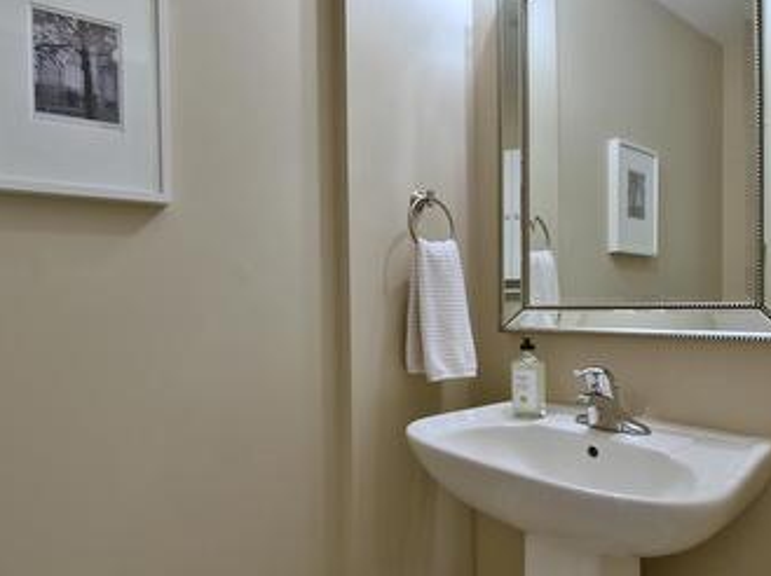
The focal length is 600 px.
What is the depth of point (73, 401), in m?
0.936
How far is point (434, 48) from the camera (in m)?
1.267
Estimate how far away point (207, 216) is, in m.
1.036
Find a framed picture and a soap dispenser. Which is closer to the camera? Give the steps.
Framed picture: pixel (66, 76), depth ≈ 91.0 cm
Soap dispenser: pixel (528, 385), depth ≈ 112.7 cm
Compare the depths: 91.0 < 112.7
Answer: framed picture
